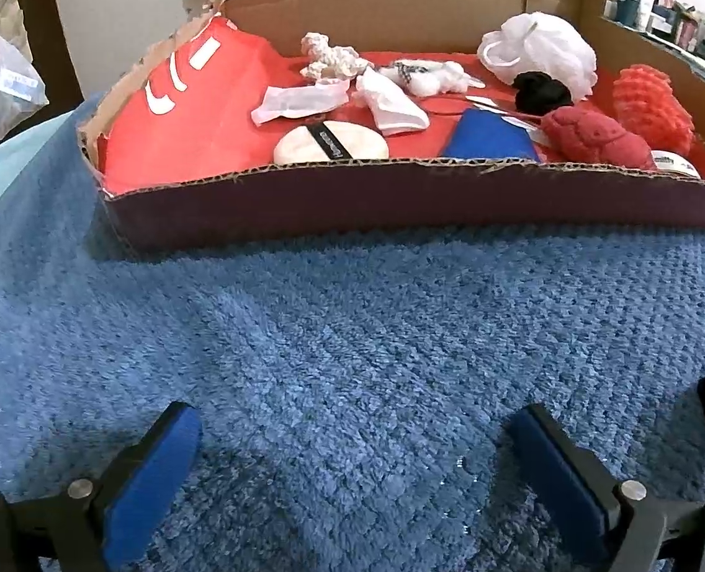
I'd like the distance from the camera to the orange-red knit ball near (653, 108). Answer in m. Approx. 0.17 m.
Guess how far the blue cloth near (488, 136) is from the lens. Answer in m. Approx. 0.17 m.
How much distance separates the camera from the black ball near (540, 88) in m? Approx. 0.20 m.
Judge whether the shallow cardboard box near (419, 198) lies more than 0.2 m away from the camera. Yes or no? No.
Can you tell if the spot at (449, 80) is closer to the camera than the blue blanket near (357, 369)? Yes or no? No.
